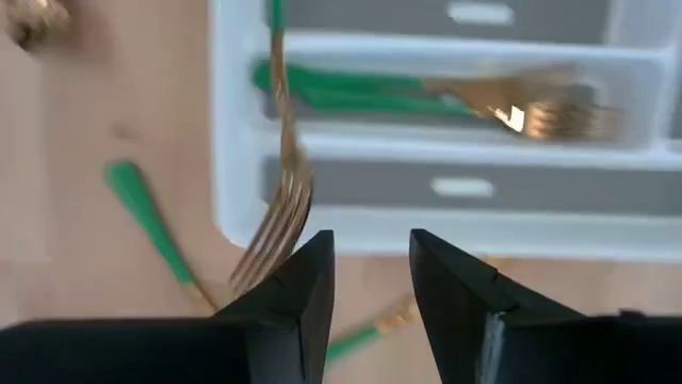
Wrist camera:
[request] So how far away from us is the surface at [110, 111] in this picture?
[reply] Roughly 23.9 cm from the viewpoint.
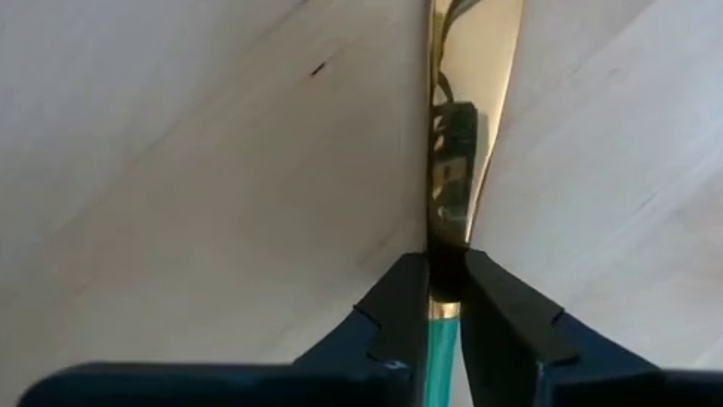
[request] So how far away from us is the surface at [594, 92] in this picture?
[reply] Roughly 9.2 cm from the viewpoint.
